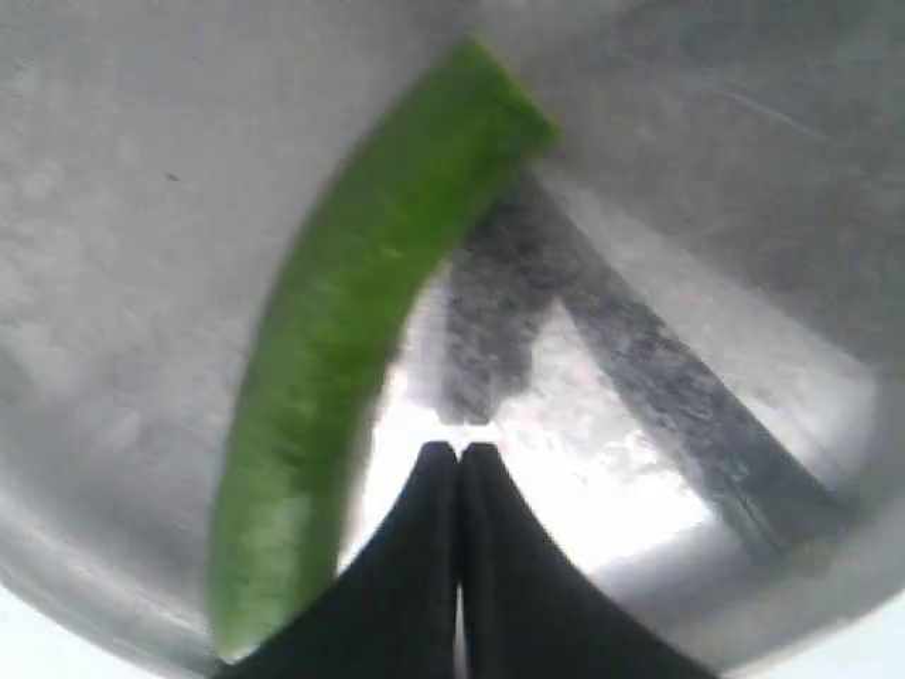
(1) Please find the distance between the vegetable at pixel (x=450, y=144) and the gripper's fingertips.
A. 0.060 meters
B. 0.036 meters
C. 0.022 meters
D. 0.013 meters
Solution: A
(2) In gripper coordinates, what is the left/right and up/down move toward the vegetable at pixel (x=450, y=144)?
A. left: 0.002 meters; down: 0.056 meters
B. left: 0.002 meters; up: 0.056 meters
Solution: B
